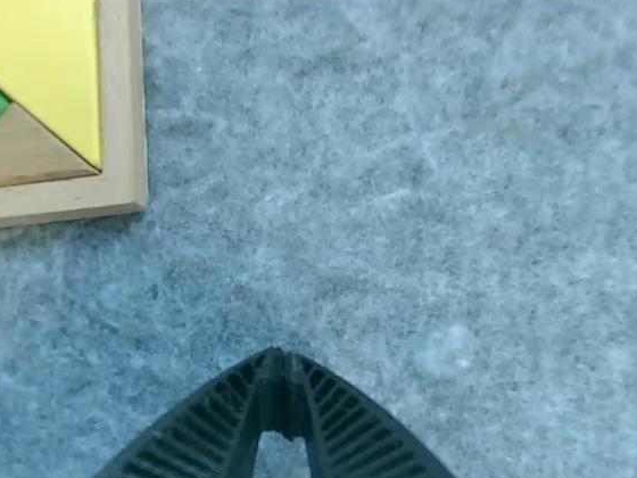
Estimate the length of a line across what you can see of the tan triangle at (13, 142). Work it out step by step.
True size ≈ 2.3 cm
Edge pixels: (9, 106), (19, 183)
Size in the image = √((19 − 9)² + (183 − 106)²) = 78 px
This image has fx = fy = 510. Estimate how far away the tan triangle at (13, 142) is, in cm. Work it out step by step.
Distance from the camera = focal length × true size / size in the image = 510 × 2.3 / 78 = 15.0 cm
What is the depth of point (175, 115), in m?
0.152
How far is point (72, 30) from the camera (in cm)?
14.9
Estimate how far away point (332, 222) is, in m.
0.142
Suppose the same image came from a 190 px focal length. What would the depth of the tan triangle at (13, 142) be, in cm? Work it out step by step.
Distance from the camera = focal length × true size / size in the image = 190 × 2.3 / 78 = 5.6 cm
